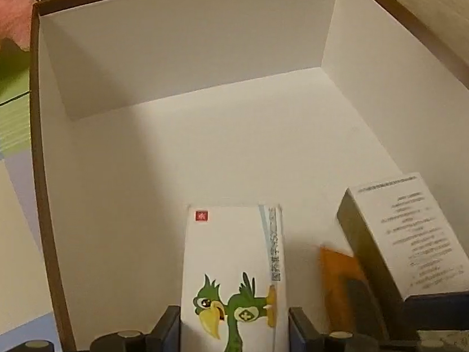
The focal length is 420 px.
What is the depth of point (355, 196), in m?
0.260
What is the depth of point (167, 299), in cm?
25.4
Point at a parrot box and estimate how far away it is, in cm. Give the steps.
Location: (234, 335)
Opposite edges: (180, 315), (287, 319)
Span in the image = √((287 − 180)² + (319 − 315)²) = 107 px
True span ≈ 3.7 cm
Distance = focal length × true span ÷ span in the image = 420 × 3.7 ÷ 107 = 14.5 cm
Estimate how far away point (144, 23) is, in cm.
28.1
